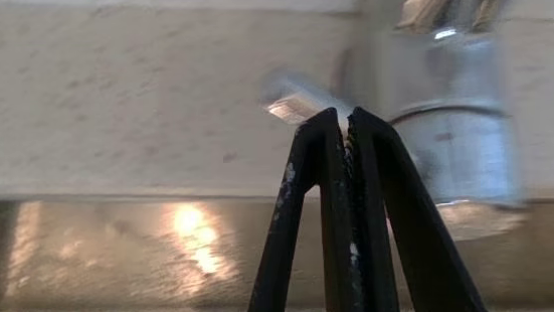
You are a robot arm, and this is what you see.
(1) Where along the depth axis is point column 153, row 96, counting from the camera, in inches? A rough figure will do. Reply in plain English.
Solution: From the viewpoint of this photo, point column 153, row 96 is 11 in away.
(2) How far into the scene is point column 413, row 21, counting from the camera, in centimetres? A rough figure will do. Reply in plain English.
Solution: In camera coordinates, point column 413, row 21 has a depth of 22 cm.
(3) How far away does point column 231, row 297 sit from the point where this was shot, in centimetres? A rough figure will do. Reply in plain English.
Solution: The estimated depth of point column 231, row 297 from the camera is 42 cm.
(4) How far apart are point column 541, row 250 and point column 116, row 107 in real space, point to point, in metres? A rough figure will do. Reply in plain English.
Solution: A straight line from point column 541, row 250 to point column 116, row 107 would be 0.23 m long.
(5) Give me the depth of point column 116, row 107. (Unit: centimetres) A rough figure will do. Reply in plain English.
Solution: The distance from the camera to point column 116, row 107 is 29 cm.
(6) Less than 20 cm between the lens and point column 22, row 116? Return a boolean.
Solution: false
